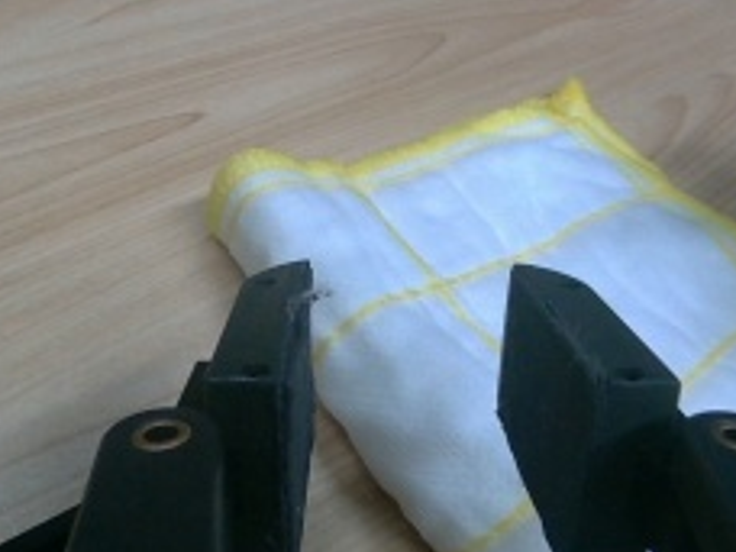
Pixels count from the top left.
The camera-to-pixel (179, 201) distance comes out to 6.7 inches.
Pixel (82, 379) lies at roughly 5.4 inches from the camera.
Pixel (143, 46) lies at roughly 8.0 inches from the camera.
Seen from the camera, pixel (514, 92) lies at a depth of 9.3 inches.
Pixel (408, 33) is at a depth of 9.6 inches.
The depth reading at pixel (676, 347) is 6.7 inches.
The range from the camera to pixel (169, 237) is 6.5 inches.
